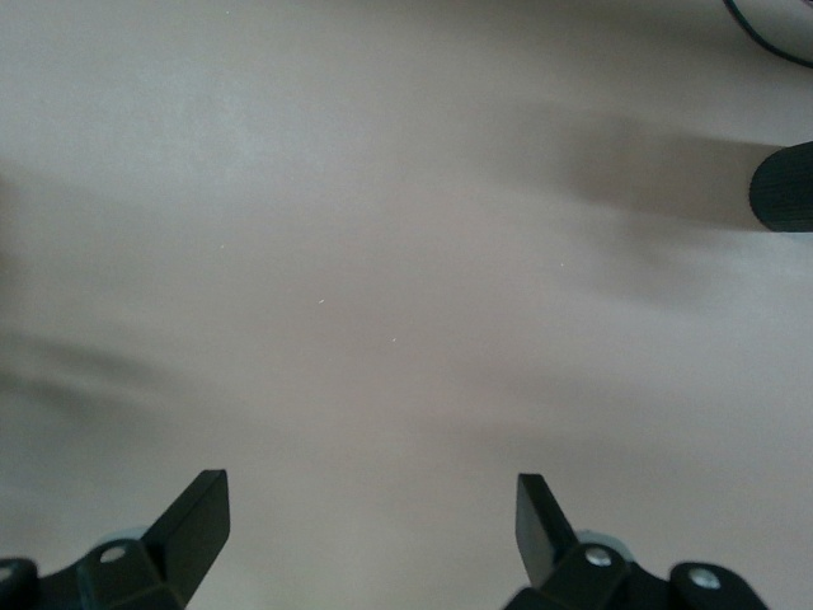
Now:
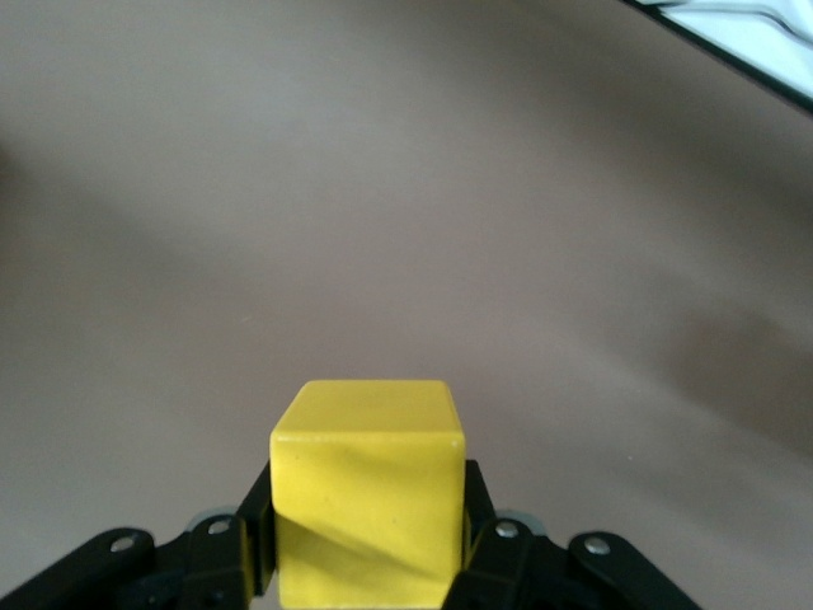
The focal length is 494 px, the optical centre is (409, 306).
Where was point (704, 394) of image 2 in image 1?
[601, 192]
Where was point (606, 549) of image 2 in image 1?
on the gripper
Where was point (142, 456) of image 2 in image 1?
[167, 389]
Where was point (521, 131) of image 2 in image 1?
[390, 23]
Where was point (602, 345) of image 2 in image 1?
[508, 176]
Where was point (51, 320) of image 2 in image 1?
[58, 297]
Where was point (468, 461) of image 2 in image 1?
on the gripper
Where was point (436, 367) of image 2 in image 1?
[382, 237]
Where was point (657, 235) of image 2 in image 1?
[522, 74]
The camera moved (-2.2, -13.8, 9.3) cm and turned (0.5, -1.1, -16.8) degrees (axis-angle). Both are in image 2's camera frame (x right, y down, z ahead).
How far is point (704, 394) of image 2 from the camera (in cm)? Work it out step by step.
In image 1: (601, 192)
Lens distortion: small
Corrected for the turn = (601, 192) rotated by (-0.5, 1.1, 16.8) degrees = (636, 258)
Parallax in y = 258 - 394 = -136 px
Pixels from centre = 258 - 306 = -48 px
Depth = (focal length × move down - pixels from centre × move ahead) / parallax = (494 × (-13.8) - (-48) × 9.3) / (-136) = (-6817.2 - (-446.4)) / (-136) = -6370.8 / (-136) = 46.8 cm
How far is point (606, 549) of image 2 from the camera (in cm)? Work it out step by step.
In image 1: it moves with the camera, so can't triangulate
Depth ≈ 10.3 cm
